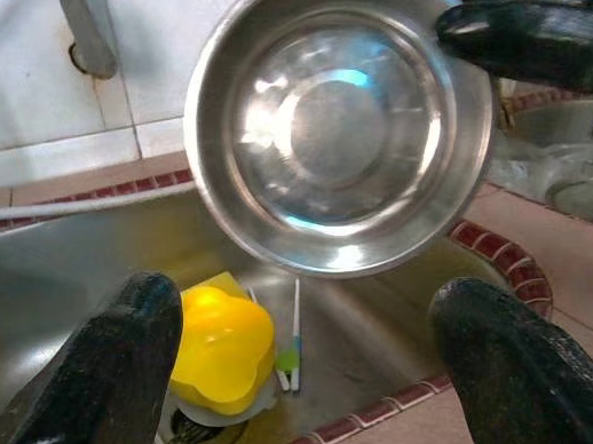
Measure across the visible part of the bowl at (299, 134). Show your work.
True span: about 14.0 cm
Edge pixels: (184, 134), (491, 134)
Span in pixels = 491 - 184 = 307 px
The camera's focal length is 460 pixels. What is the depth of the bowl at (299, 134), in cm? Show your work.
Depth = focal length * true span / span in pixels = 460 * 14.0 / 307 = 21.0 cm
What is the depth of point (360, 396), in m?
0.416
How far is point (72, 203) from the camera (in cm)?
42.0
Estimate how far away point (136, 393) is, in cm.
7.4
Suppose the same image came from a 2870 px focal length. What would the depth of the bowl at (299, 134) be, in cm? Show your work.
Depth = focal length * true span / span in pixels = 2870 * 14.0 / 307 = 130.9 cm
